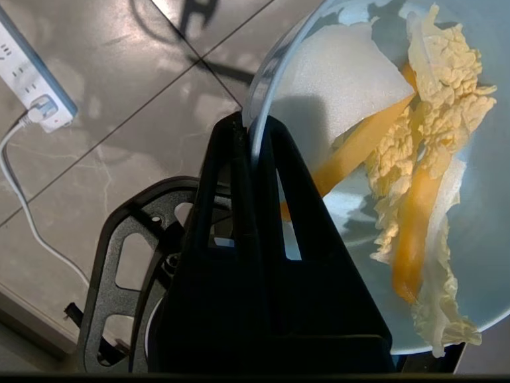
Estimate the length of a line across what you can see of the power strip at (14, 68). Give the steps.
Physical span ≈ 6.3 cm
Edge pixels: (2, 78), (34, 52)
Span in pixels = √((34 − 2)² + (78 − 52)²) = 41 px
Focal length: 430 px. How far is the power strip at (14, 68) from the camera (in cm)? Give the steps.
Distance from the camera = focal length × physical span / span in pixels = 430 × 6.3 / 41 = 66.1 cm
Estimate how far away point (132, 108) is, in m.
0.74
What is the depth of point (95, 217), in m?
0.83
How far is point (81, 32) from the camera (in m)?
0.68
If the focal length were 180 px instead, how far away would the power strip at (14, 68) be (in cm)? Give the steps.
Distance from the camera = focal length × physical span / span in pixels = 180 × 6.3 / 41 = 27.7 cm
